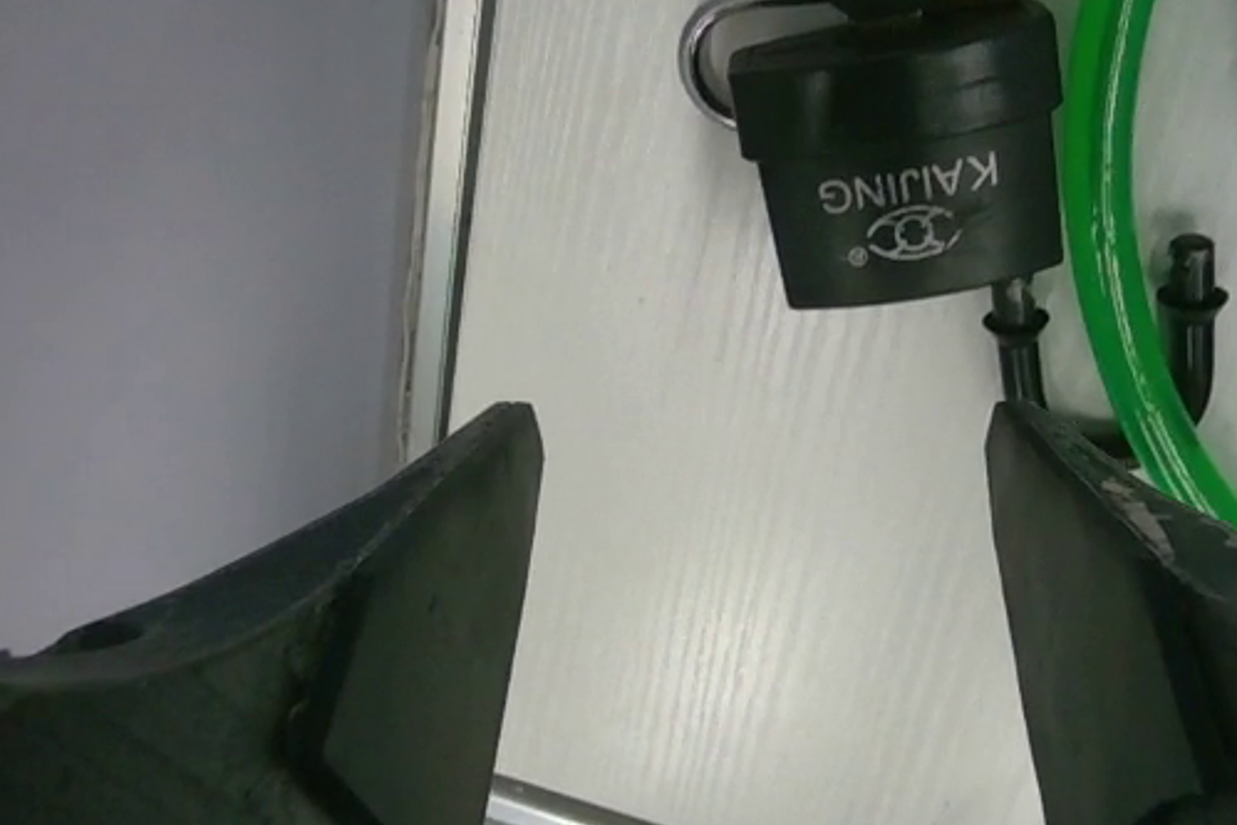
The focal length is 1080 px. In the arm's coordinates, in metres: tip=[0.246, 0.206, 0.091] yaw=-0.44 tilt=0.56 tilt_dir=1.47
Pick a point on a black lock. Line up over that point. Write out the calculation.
Black lock: at (896, 110)
Spot straight below the gripper: (827, 285)
Offset right in the image ≈ 0.012 m
Offset up in the image ≈ 0.034 m
Image right, in the arm's axes = (cos(yaw), sin(yaw)) = (cos(-0.44), sin(-0.44)) = (0.905, -0.426)
Image up, in the arm's axes = (-sin(yaw), cos(yaw)) = (0.426, 0.905)
Move = offset right × image right + offset up × image up = 0.012 × (0.905, -0.426) + 0.034 × (0.426, 0.905) = (0.025, 0.026) m
Target = tip + move = (0.246, 0.206) + (0.025, 0.026) = (0.271, 0.232) m
Distance to move = √(0.025² + 0.026²) = 0.036 m
Already lined up (within 0.02 m)? 0.036 ≥ 0.02, so no
